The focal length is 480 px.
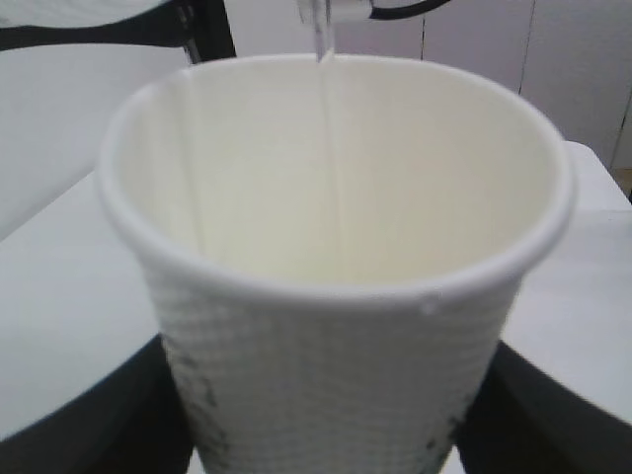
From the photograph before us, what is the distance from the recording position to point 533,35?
1349 mm

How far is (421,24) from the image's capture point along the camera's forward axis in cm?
142.0

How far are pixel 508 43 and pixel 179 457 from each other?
4.923 feet

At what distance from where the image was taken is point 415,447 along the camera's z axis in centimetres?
8.0

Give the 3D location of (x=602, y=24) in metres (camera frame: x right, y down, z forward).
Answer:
(0.759, -0.522, 1.298)

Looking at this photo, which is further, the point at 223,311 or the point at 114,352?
the point at 114,352

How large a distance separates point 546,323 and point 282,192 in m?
0.30

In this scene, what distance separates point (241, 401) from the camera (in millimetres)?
72

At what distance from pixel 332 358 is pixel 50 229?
523 mm

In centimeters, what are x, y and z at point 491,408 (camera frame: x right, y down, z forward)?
(3.2, 3.4, 8.9)

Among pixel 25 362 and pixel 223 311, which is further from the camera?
pixel 25 362

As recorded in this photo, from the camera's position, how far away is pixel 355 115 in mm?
110

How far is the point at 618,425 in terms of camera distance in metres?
0.07

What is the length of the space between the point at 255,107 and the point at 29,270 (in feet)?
1.39

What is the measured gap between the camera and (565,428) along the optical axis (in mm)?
71

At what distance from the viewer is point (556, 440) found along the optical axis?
0.07m

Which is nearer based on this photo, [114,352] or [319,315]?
[319,315]

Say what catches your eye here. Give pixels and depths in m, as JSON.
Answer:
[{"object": "cup", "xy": [336, 375], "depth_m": 0.064}]
